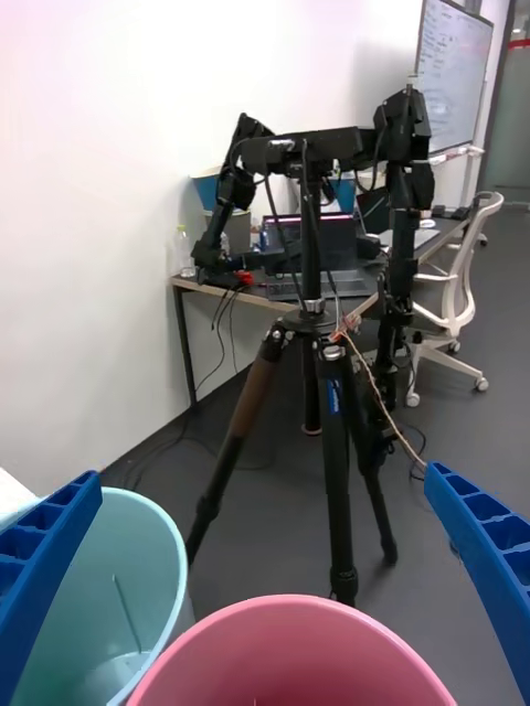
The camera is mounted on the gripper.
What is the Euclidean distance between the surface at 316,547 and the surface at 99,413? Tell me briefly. 3.1 feet
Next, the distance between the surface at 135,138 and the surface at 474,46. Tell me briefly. Somewhere around 10.6 feet.
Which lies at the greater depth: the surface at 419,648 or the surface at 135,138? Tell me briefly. The surface at 135,138 is more distant.
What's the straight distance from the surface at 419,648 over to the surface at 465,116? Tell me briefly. It comes to 12.9 feet.
